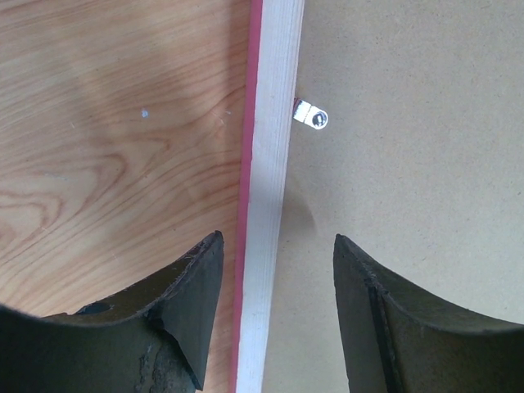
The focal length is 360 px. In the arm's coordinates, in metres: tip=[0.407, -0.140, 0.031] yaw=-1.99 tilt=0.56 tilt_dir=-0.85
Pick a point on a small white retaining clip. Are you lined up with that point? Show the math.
Small white retaining clip: at (309, 114)
Spot straight below the gripper: (271, 229)
Gap right in the image ≈ 0.016 m
Gap up in the image ≈ 0.051 m
Image right, in the arm's axes = (cos(yaw), sin(yaw)) = (cos(-1.99), sin(-1.99)) = (-0.407, -0.913)
Image up, in the arm's axes = (-sin(yaw), cos(yaw)) = (0.913, -0.407)
Move = gap right × image right + gap up × image up = 0.016 × (-0.407, -0.913) + 0.051 × (0.913, -0.407) = (0.040, -0.035) m
Target = tip + move = (0.407, -0.140) + (0.040, -0.035) = (0.447, -0.175) m
Length of the move = √(0.040² + (-0.035)²) = 0.053 m
Lined up (within 0.02 m)? 0.053 ≥ 0.02, so no
